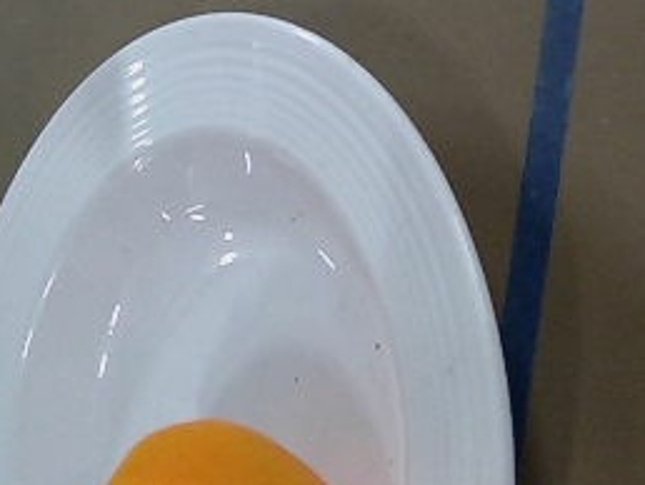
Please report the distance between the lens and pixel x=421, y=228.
23.5 centimeters

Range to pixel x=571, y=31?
25.5 centimeters

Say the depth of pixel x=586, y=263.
24.6 centimeters

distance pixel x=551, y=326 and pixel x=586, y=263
1.6 centimeters

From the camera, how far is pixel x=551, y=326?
25.1 centimeters

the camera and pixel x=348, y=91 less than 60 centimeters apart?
yes

